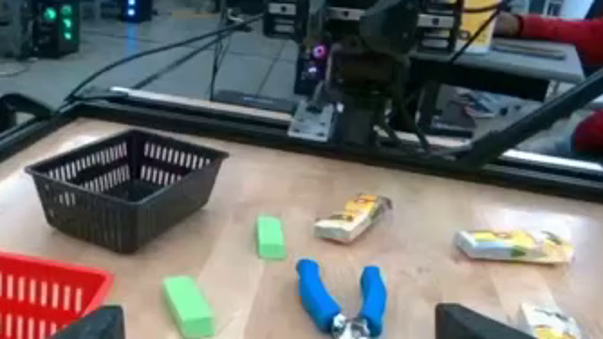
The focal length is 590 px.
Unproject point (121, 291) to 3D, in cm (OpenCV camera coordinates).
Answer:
(-12.9, 8.7, 40.2)

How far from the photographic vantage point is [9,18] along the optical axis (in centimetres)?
419.3

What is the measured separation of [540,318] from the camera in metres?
0.43

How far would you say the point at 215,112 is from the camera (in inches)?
31.68

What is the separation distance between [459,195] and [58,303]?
0.49m

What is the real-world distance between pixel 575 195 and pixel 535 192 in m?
0.05

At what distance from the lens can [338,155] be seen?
0.75 metres

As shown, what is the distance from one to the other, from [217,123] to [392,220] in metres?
0.28

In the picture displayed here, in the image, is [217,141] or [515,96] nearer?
[217,141]

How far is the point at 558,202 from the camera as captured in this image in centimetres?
71.5

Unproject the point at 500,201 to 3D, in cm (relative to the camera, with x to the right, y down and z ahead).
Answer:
(22.1, 3.7, 69.3)

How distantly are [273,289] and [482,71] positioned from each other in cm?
94.6

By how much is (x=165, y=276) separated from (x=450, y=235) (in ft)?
0.94

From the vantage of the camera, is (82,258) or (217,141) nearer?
(82,258)

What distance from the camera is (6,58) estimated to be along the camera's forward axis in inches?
169.09

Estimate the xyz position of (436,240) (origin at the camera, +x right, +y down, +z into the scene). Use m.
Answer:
(0.124, 0.068, 0.566)

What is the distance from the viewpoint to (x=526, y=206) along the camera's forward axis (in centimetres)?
68.7

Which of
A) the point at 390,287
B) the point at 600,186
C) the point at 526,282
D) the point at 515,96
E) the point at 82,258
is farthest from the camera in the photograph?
the point at 515,96

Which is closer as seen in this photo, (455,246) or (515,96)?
(455,246)

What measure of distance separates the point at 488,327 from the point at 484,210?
59.0 cm

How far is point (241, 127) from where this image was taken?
2.482 feet

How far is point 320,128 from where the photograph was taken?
0.77 meters

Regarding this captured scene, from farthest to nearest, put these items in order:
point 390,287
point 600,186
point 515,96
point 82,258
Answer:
point 515,96, point 600,186, point 390,287, point 82,258
